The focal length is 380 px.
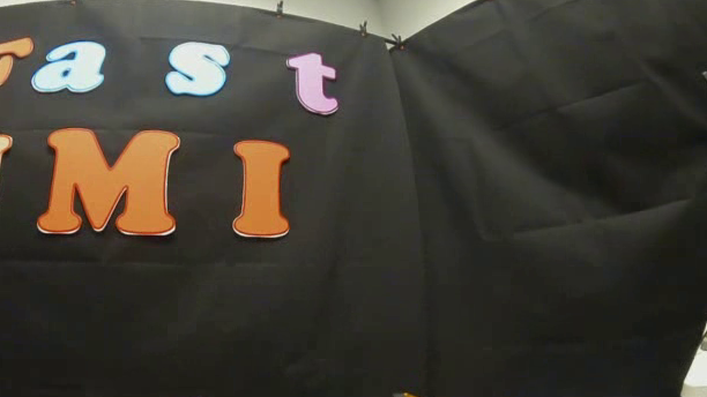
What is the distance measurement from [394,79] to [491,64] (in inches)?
18.71

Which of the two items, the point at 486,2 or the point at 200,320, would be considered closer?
the point at 200,320

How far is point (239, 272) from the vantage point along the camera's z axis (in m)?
1.010

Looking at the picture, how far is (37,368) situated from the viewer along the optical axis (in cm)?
64.2

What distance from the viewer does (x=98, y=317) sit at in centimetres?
77.5

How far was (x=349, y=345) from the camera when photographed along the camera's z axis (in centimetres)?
110.4

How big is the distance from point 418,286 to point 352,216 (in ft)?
1.195

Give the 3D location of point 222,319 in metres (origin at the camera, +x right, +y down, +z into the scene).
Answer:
(-0.358, 0.376, 0.944)

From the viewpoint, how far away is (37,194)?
2.525ft

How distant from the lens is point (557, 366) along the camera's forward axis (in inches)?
33.99

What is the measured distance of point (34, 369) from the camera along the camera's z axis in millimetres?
636

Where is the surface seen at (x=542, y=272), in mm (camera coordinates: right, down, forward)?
(553, 222, 983)

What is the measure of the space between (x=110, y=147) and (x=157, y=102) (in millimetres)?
227

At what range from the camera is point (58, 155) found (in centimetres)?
82.5

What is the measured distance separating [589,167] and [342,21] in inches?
66.04

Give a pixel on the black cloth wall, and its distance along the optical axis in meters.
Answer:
(243, 320), 0.973 meters

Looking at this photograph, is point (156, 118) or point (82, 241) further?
point (156, 118)
